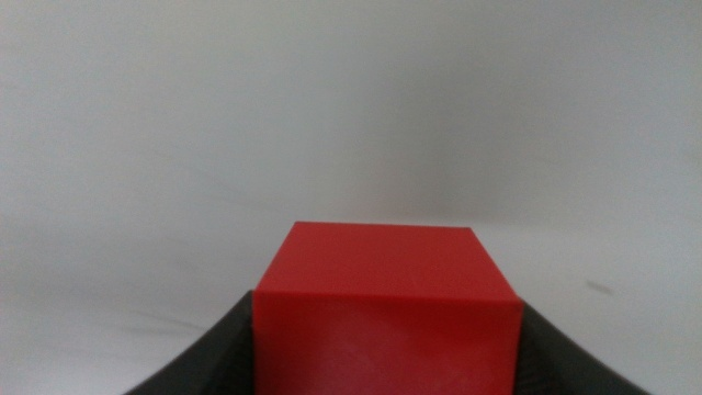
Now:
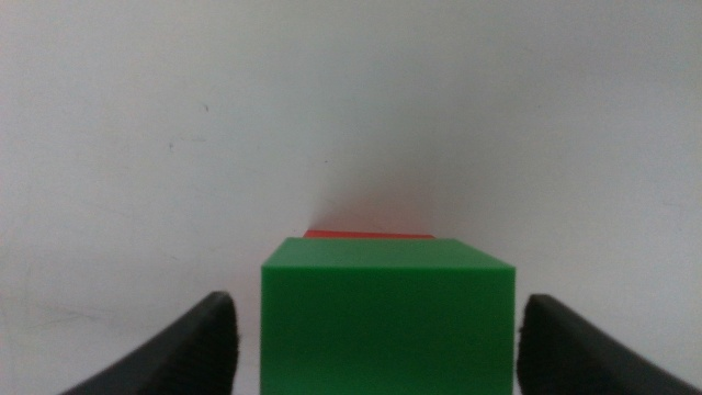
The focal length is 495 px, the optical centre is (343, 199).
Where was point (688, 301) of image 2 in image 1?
[555, 258]
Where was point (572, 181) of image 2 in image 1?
[435, 130]
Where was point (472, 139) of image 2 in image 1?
[324, 82]
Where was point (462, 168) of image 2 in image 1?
[312, 115]
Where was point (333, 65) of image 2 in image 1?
out of view
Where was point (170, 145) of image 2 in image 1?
out of view
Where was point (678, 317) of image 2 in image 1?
[543, 274]
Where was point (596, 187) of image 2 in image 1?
[462, 136]
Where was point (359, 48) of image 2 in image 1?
out of view
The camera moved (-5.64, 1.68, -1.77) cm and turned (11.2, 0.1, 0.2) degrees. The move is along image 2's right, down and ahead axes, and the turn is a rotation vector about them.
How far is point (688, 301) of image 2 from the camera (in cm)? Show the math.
Same point in image 1: (555, 258)
Lens distortion: small
Corrected for the turn = (555, 258) rotated by (-11.2, -0.1, -0.2) degrees = (564, 359)
Disparity in x = 564 - 688 = -124 px
Pixels from centre = 564 - 343 = 221 px
Depth = (focal length * move right - pixels from centre * move ahead) / disparity = (495 * (-5.64) - 221 * (-1.77)) / (-124) = (-2791.8 - (-391.17)) / (-124) = -2400.63 / (-124) = 19.4 cm
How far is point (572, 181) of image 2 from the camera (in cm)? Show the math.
Same point in image 1: (435, 130)
Lens distortion: small
Corrected for the turn = (435, 130) rotated by (-11.2, -0.1, -0.2) degrees = (433, 227)
Disparity in x = 433 - 572 = -139 px
Pixels from centre = 433 - 343 = 90 px
Depth = (focal length * move right - pixels from centre * move ahead) / disparity = (495 * (-5.64) - 90 * (-1.77)) / (-139) = (-2791.8 - (-159.3)) / (-139) = -2632.5 / (-139) = 18.9 cm
